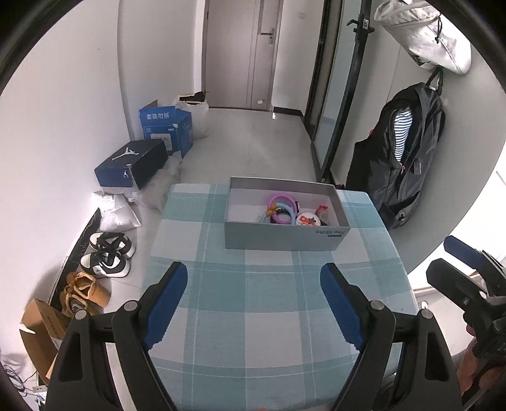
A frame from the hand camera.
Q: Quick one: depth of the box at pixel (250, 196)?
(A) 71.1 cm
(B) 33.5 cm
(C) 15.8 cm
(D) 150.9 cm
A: (B) 33.5 cm
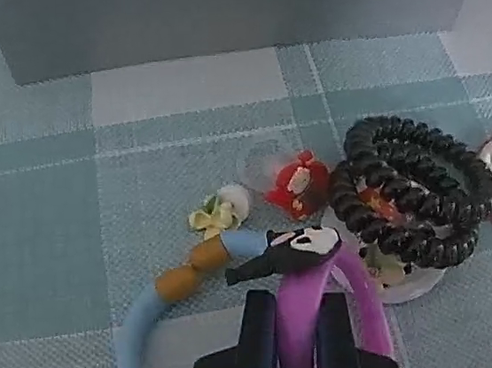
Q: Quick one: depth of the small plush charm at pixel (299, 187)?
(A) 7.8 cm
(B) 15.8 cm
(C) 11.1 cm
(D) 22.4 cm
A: (B) 15.8 cm
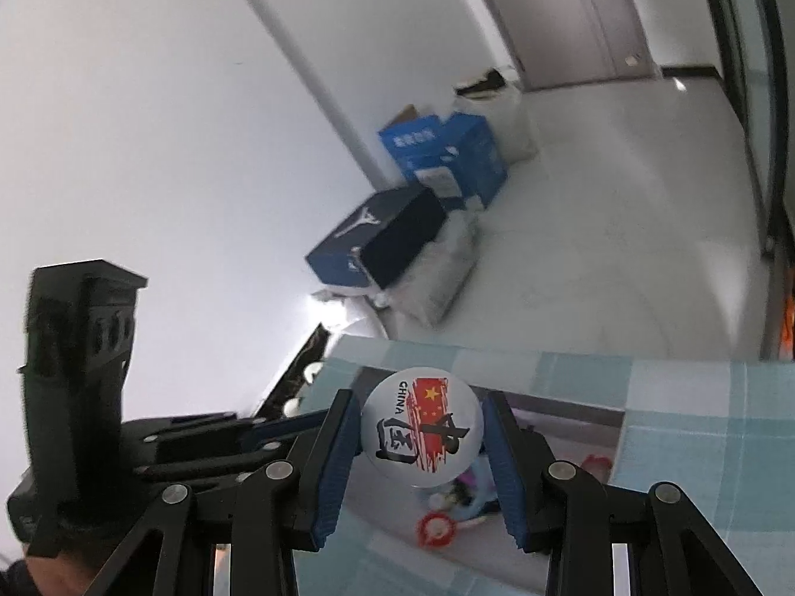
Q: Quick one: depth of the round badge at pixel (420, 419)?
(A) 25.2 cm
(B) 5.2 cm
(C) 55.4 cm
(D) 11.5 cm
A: (D) 11.5 cm
